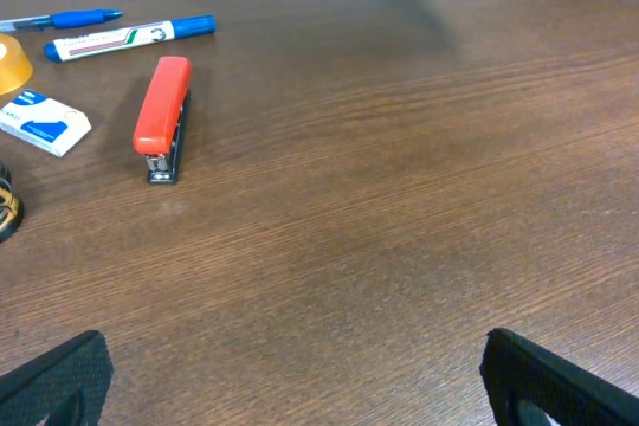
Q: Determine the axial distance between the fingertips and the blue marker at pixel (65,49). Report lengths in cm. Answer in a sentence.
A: Along the gripper's pointing direction, the blue marker at pixel (65,49) lies ahead of the fingertips by 25.4 cm.
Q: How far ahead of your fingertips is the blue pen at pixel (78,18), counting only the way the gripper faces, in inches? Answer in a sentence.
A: Looking down the gripper's axis, the fingertips are behind the blue pen at pixel (78,18) by 11.8 in.
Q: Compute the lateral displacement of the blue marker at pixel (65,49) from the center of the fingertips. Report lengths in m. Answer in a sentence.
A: With respect to the gripper tips, the lateral displacement of the blue marker at pixel (65,49) is 0.185 m left.
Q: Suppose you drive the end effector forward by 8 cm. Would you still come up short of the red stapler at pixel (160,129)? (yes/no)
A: yes
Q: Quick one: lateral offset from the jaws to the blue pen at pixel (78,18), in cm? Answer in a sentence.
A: With respect to the gripper tips, the lateral displacement of the blue pen at pixel (78,18) is 19.3 cm left.
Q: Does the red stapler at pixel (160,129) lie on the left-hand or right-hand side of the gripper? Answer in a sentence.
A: The red stapler at pixel (160,129) lies to the gripper's left.
